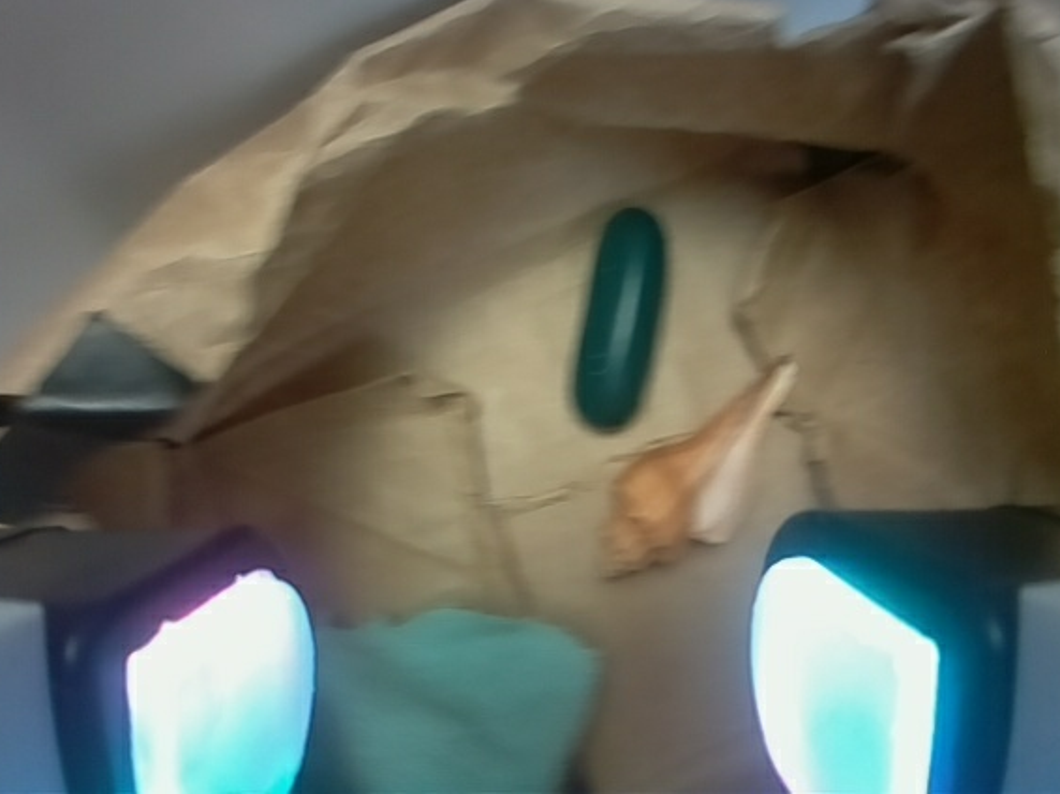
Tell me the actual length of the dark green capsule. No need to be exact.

3 inches.

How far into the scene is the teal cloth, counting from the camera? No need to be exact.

6 inches.

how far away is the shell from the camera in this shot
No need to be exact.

7 inches.

